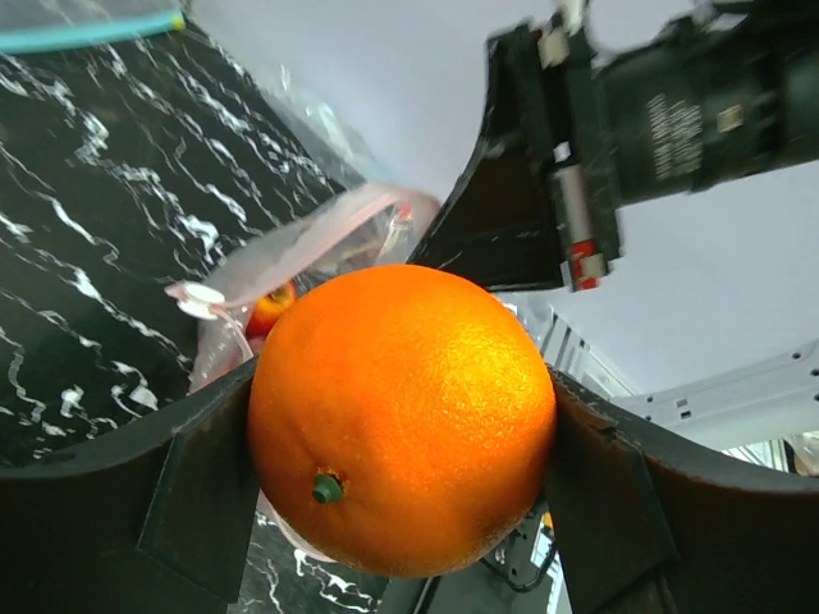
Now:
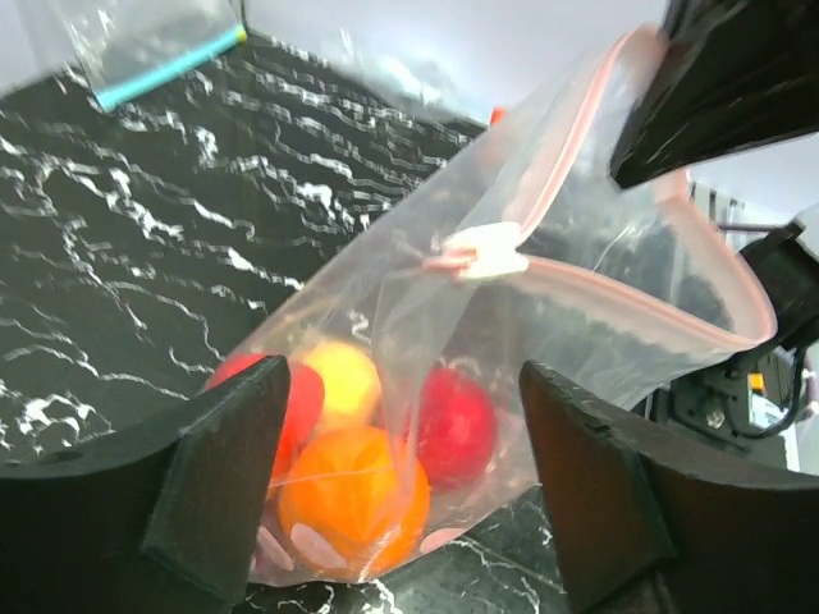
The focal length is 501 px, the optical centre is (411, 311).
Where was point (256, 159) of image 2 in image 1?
[145, 171]
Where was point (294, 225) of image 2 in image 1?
[164, 260]
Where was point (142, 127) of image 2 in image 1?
[22, 90]
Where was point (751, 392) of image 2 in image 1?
[541, 530]
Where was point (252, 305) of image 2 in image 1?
[85, 342]
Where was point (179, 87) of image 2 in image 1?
[84, 58]
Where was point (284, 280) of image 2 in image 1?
[131, 322]
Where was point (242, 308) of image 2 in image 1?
[70, 343]
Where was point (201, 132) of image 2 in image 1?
[91, 120]
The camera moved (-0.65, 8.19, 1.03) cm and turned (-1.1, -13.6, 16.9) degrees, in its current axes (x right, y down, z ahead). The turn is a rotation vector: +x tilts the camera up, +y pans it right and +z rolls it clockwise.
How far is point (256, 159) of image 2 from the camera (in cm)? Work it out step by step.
Match in image 1: (145, 171)
Lens distortion: small
Corrected for the turn = (145, 171) rotated by (1.1, 13.6, -16.9) degrees = (254, 234)
Disparity in y = 234 - 159 = 75 px
Pixels from centre = 234 - 311 = -77 px
Depth = (focal length * move down - pixels from centre * move ahead) / disparity = (501 * 8.19 - (-77) * 1.03) / 75 = (4103.19 - (-79.31)) / 75 = 4182.5 / 75 = 55.8 cm
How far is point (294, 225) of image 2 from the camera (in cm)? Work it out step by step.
Match in image 1: (164, 260)
Lens distortion: small
Corrected for the turn = (164, 260) rotated by (1.1, 13.6, -16.9) degrees = (292, 306)
Disparity in y = 306 - 225 = 81 px
Pixels from centre = 306 - 311 = -5 px
Depth = (focal length * move down - pixels from centre * move ahead) / disparity = (501 * 8.19 - (-5) * 1.03) / 81 = (4103.19 - (-5.15)) / 81 = 4108.34 / 81 = 50.7 cm
